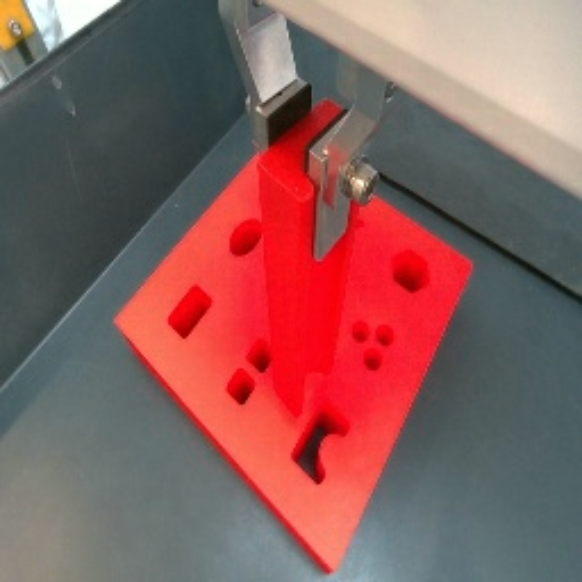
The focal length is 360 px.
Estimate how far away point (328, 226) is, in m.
0.139
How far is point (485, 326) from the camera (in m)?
0.347
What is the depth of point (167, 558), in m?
0.273
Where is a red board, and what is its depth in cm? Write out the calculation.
Pixel: (201, 321)
Edge pixels: (211, 436), (437, 238)
Size in pixels = √((437 - 211)² + (436 - 238)²) = 300 px
Real size ≈ 23.8 cm
Distance from the camera = focal length · real size / size in pixels = 360 · 23.8 / 300 = 28.6 cm
